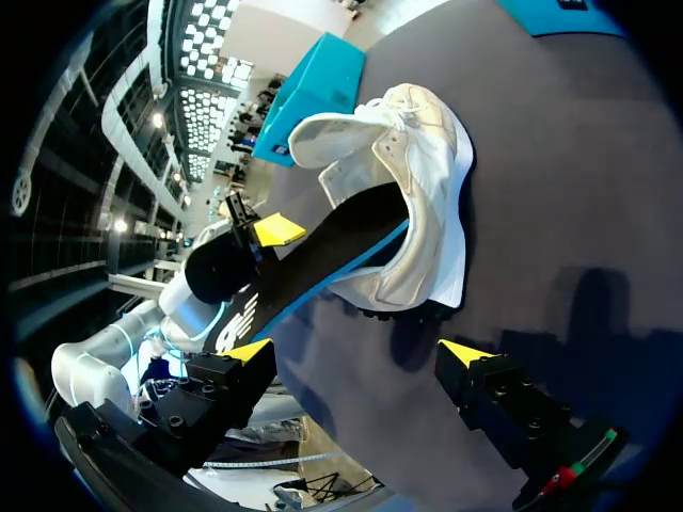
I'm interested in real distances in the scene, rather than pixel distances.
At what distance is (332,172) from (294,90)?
0.700 meters

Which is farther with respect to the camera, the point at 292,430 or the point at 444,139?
the point at 292,430

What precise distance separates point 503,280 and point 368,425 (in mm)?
258

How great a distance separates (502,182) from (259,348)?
0.769ft

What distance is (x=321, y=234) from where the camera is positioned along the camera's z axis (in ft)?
0.604

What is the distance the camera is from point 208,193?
591.8 cm

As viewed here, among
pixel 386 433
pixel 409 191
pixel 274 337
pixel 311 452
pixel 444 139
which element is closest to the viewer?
pixel 409 191

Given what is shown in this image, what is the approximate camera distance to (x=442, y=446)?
6.61 inches

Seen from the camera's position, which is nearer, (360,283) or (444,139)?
(360,283)

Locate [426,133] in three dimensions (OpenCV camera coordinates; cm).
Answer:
(6.5, -11.9, 17.8)

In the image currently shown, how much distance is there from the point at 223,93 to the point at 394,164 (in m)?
7.777

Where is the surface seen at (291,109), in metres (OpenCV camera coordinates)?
(-0.141, -0.335, 0.395)

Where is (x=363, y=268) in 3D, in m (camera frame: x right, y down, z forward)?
(0.005, 0.004, 0.158)

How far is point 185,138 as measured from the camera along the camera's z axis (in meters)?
5.070

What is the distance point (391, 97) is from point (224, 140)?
7.688m

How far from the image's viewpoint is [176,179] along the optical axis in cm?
560.6

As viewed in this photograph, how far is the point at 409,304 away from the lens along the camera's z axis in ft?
0.579

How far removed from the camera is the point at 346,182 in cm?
20.5

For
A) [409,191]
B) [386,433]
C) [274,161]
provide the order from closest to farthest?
1. [409,191]
2. [386,433]
3. [274,161]

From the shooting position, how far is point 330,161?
19.0cm

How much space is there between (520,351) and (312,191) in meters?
0.503

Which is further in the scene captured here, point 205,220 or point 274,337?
point 205,220

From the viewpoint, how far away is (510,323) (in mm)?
155
